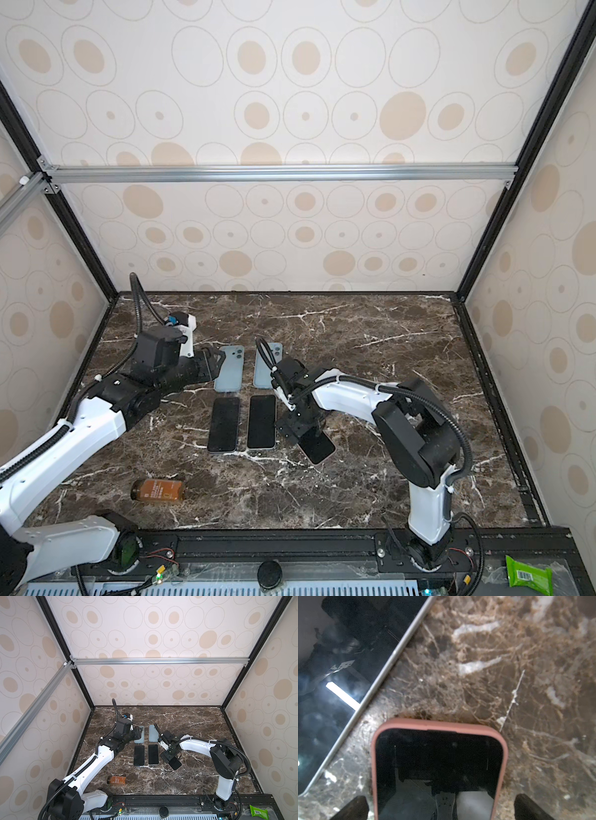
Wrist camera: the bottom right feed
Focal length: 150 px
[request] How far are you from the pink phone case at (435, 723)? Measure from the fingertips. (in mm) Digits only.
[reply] 49
